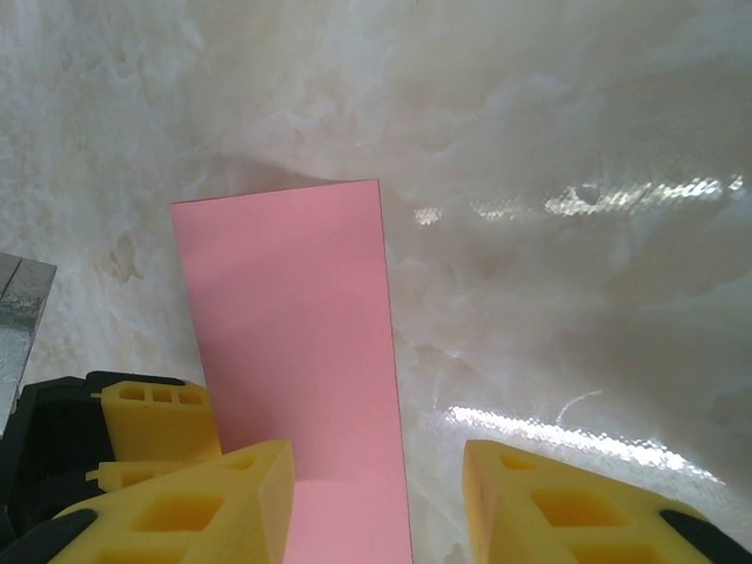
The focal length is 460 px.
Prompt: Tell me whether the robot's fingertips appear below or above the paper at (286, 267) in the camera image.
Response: Below.

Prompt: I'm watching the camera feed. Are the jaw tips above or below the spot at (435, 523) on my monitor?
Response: Above.

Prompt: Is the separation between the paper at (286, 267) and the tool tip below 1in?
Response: Nope.

